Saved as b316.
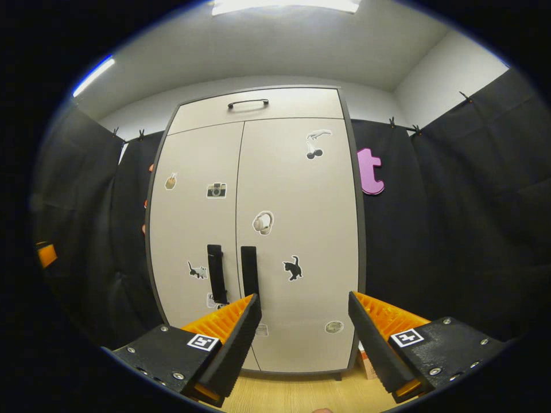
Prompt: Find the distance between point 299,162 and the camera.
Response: 393 mm

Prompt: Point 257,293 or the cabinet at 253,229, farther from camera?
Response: the cabinet at 253,229

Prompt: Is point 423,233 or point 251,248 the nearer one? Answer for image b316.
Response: point 251,248

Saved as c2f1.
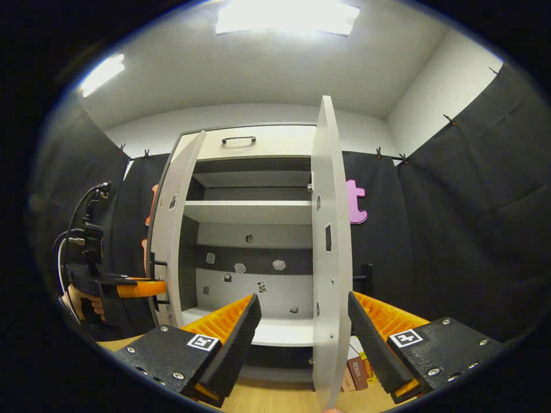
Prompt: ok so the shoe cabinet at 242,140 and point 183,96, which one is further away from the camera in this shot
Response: point 183,96

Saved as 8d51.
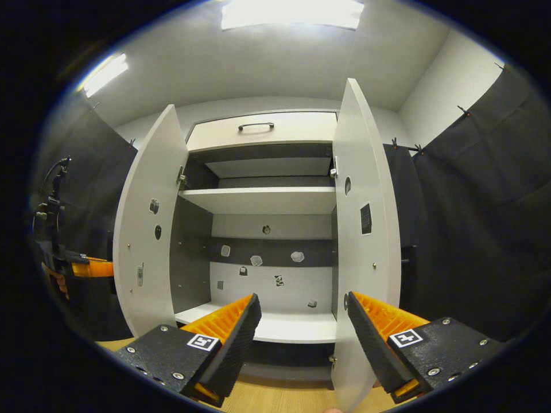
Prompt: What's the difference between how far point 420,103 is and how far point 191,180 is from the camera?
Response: 260 mm

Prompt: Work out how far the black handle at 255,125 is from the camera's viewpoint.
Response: 216 mm

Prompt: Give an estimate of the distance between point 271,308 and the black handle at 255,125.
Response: 293 mm

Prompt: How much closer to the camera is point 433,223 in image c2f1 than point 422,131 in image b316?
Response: 531 mm

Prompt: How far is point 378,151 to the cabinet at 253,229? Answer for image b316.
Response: 892 mm

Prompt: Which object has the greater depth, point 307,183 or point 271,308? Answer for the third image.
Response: point 307,183

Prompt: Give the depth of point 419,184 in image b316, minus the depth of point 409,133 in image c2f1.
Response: 210 mm

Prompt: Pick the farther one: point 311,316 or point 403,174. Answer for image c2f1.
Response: point 403,174

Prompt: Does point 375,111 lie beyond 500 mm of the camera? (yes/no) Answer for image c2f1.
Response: yes

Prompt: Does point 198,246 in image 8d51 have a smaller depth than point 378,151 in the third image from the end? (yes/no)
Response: yes

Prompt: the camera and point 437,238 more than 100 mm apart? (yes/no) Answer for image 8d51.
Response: yes

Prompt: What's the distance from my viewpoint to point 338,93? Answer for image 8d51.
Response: 706 mm

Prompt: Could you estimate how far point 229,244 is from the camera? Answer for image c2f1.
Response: 290 mm

